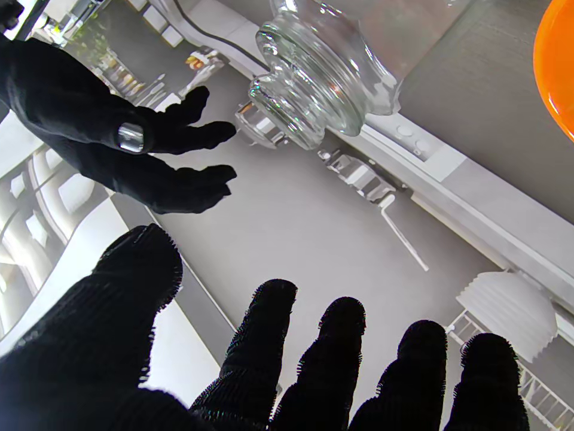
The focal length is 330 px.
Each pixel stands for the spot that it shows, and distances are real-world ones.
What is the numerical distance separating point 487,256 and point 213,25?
800mm

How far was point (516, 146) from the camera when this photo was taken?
37.6 cm

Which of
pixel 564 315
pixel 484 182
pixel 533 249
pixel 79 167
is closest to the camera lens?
pixel 79 167

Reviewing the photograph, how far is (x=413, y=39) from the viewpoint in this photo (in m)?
0.20

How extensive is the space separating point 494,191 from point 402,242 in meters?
0.15

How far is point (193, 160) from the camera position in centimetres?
65.8

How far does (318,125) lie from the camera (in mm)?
237

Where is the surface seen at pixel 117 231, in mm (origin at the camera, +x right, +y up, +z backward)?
(-320, -31, -627)

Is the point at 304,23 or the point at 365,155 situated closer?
the point at 304,23

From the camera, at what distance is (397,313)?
42.9cm

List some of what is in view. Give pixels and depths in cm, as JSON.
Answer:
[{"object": "jar", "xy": [318, 72], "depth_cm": 21.0}]

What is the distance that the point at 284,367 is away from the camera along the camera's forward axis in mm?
445

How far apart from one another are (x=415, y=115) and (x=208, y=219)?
38.5 cm

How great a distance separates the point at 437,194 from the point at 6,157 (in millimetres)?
1057

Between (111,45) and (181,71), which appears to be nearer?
(181,71)

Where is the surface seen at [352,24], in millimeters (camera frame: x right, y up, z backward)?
(38, 110, -192)

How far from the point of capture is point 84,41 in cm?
88.2

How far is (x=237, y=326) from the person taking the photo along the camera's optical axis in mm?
492
